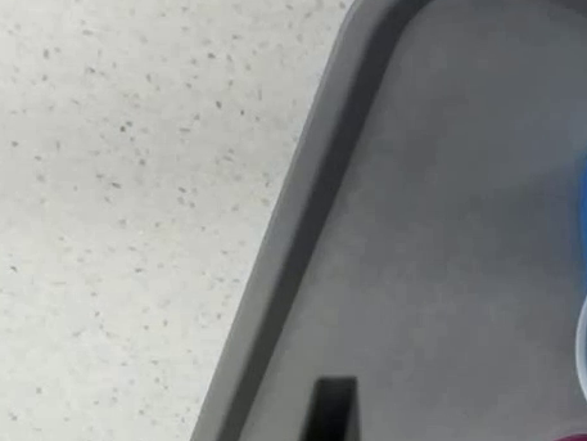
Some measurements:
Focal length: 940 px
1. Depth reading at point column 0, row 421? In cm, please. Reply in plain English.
44.4 cm.
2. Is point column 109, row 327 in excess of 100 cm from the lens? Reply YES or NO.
NO
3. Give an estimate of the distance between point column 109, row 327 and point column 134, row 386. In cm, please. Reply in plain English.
Approximately 3.1 cm.
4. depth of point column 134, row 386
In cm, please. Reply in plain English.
About 42.6 cm.
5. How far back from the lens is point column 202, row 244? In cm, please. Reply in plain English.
Approximately 39.1 cm.
